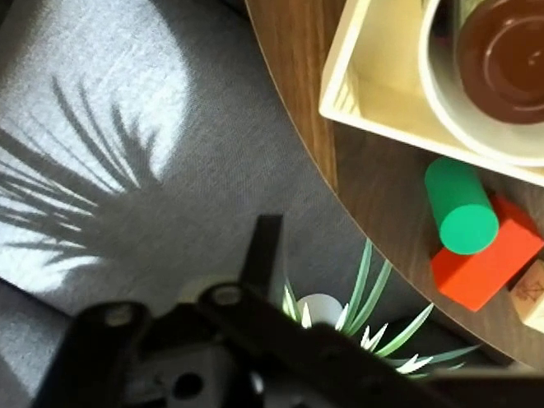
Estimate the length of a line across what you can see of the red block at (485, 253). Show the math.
Physical span: about 6.4 cm
Edge pixels: (447, 296), (524, 212)
Span in the image = sqrt((524 - 447)^2 + (296 - 212)^2) = 114 px
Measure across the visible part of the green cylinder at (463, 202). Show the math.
Physical span: about 2.8 cm
Edge pixels: (433, 216), (485, 193)
Span in the image = sqrt((485 - 433)^2 + (216 - 193)^2) = 57 px
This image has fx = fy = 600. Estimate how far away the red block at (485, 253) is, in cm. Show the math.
Distance from the camera = focal length * physical span / span in the image = 600 * 6.4 / 114 = 33.7 cm
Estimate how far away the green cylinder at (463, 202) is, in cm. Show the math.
Distance from the camera = focal length * physical span / span in the image = 600 * 2.8 / 57 = 29.5 cm
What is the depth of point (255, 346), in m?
0.096
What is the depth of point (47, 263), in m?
1.141
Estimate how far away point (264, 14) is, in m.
0.307
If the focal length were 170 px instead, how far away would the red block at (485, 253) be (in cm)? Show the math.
Distance from the camera = focal length * physical span / span in the image = 170 * 6.4 / 114 = 9.5 cm
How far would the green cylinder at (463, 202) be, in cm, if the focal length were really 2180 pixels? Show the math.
Distance from the camera = focal length * physical span / span in the image = 2180 * 2.8 / 57 = 107.1 cm
